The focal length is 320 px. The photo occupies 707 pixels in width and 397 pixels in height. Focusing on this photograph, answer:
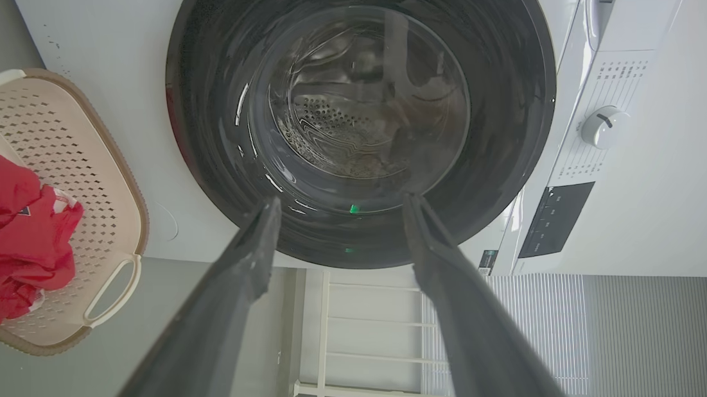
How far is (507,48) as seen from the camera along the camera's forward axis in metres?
0.348

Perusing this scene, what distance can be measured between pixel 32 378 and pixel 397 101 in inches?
27.37

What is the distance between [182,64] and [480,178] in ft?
1.384

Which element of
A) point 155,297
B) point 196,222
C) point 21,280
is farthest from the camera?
point 155,297

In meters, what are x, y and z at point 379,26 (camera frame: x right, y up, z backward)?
(0.032, 0.217, -0.388)

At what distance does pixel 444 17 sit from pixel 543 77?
0.134 meters

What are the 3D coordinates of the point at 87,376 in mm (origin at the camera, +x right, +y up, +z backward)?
(-485, -327, -555)

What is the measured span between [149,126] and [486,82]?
480 millimetres

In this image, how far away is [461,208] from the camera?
476 mm

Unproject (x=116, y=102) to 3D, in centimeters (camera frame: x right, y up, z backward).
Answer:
(-35.1, 14.1, -44.7)

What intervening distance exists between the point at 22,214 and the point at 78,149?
0.105 metres

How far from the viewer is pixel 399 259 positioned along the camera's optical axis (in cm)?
52.5

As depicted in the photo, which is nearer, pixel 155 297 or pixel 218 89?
pixel 218 89

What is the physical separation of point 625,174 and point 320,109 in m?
0.492

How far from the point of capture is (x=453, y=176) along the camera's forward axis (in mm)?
466

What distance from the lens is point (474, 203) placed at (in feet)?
1.529

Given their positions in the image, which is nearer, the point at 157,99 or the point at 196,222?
the point at 157,99

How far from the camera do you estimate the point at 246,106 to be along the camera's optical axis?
44.8 centimetres

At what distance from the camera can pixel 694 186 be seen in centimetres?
51.3

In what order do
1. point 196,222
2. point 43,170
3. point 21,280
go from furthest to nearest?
point 196,222 → point 43,170 → point 21,280

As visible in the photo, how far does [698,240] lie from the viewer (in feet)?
1.950

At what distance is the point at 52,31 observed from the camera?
15.51 inches
